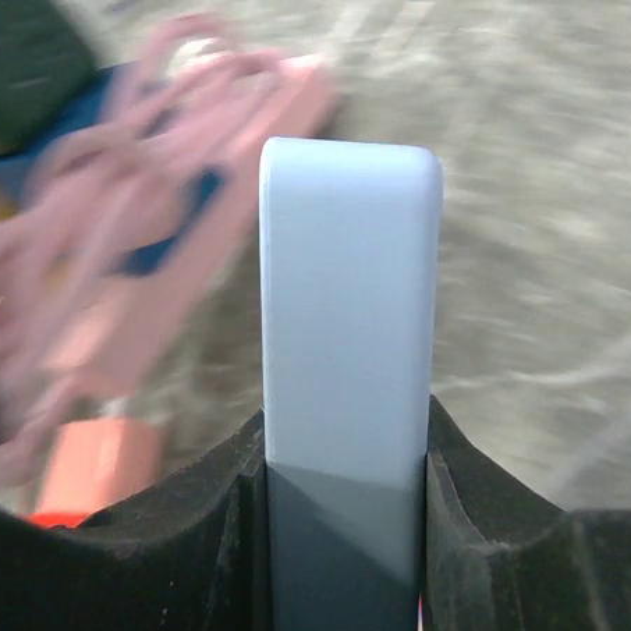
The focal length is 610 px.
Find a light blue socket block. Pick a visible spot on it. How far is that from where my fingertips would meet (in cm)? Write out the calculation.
Where the fingertips would meet: at (356, 407), depth ≈ 14.9 cm
Light blue socket block: at (350, 195), depth ≈ 9.0 cm
Ahead = object depth − fingertip depth = 9.0 − 14.9 = -5.9 cm
Right of the fingertips ≈ 0.1 cm
Down from the fingertips ≈ -3.9 cm
Straight-line distance = √(ahead² + right² + down²) = √((-5.9)² + 0.1² + (-3.9)²) = 7.1 cm
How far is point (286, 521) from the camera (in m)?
0.100
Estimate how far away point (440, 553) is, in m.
0.078
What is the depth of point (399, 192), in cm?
9.0
